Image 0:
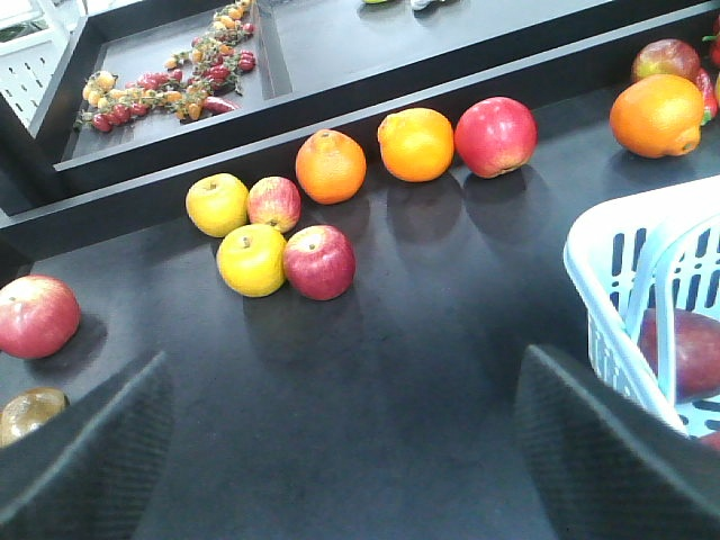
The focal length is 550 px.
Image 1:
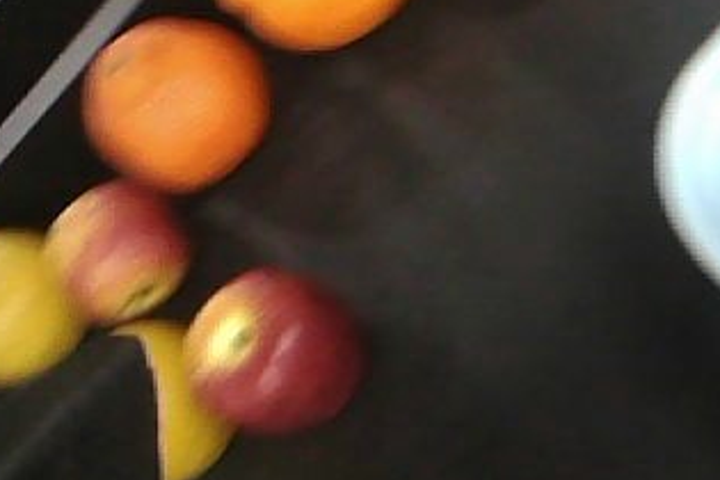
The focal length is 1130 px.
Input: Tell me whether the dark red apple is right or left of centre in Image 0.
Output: Right
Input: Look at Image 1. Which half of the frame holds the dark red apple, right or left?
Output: Left
